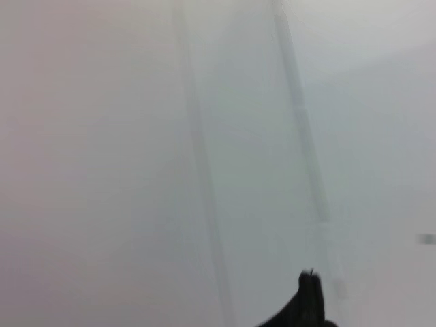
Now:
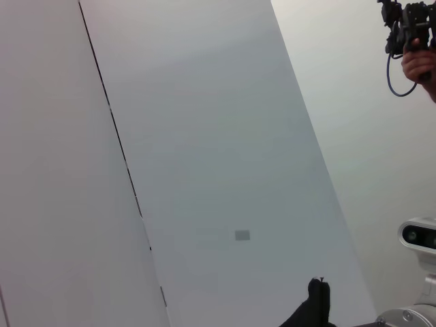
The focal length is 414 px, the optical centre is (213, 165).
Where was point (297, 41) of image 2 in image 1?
out of view
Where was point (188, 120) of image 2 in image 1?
[373, 122]
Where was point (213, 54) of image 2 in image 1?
[403, 56]
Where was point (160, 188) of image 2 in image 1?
[342, 187]
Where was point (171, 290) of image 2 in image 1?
[351, 284]
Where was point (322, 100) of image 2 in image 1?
out of view
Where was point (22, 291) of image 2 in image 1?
[235, 265]
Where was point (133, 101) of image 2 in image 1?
[318, 105]
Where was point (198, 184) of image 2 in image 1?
[382, 185]
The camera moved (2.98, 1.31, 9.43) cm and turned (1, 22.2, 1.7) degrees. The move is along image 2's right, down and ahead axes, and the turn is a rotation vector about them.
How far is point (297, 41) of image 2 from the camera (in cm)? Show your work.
Match in image 1: out of view, so can't triangulate
Depth ~ 133.8 cm
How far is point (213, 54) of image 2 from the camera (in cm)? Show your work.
Match in image 1: (403, 56)
Lens distortion: small
With the camera's turn undone = (403, 56) rotated by (-1, -22.2, -1.7) degrees = (228, 70)
Disparity in y = 70 - 54 = 16 px
Pixels from centre = 70 - 165 = -95 px
Depth = (focal length * move down - pixels from centre * move ahead) / disparity = (414 * 1.31 - (-95) * 9.43) / 16 = (542.34 - (-895.85)) / 16 = 1438.19 / 16 = 89.9 cm
